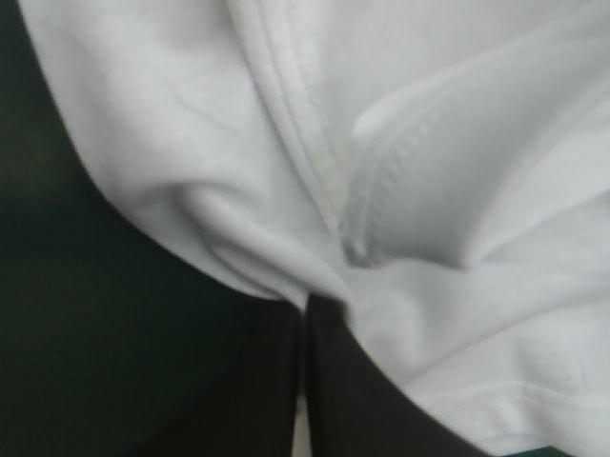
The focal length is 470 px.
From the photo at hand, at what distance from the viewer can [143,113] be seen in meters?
0.09

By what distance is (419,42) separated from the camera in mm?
102

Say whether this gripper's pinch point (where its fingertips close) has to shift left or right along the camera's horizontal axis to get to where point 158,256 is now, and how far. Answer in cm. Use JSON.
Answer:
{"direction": "left", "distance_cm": 3.4}

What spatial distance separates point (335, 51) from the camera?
0.10 m

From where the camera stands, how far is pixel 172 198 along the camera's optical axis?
0.319ft

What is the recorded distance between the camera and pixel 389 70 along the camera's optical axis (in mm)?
102

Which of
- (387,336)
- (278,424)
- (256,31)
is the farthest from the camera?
(387,336)

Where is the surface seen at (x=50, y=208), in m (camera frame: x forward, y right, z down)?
(0.098, -0.051, 0.001)

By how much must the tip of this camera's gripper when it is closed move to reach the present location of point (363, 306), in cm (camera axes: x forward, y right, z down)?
(0.3, 1.5, -0.5)

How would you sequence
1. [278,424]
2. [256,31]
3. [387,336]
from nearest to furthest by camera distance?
[278,424] < [256,31] < [387,336]

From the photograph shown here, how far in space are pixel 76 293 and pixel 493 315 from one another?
0.10 m

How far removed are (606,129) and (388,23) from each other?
0.06m

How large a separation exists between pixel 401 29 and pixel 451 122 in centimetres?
2.3

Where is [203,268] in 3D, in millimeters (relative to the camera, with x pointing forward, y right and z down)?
(107, -22, 14)

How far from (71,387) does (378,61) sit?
0.10m

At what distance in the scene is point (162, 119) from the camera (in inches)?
3.58

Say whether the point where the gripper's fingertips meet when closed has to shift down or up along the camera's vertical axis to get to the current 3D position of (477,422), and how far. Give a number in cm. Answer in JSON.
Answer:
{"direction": "down", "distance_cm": 3.2}

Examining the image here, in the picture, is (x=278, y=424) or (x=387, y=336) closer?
(x=278, y=424)

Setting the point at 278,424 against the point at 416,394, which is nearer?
the point at 278,424

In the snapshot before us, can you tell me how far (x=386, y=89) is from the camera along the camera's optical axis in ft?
0.34

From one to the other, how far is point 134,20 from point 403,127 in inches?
2.27

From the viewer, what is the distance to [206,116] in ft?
0.31

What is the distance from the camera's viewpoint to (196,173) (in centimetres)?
9.4

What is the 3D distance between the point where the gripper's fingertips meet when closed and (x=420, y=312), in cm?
3.1

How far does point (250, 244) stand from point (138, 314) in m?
0.03

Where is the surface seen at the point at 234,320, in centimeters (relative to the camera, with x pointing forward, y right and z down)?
(11.7, -1.6, 2.9)

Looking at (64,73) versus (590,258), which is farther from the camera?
(590,258)
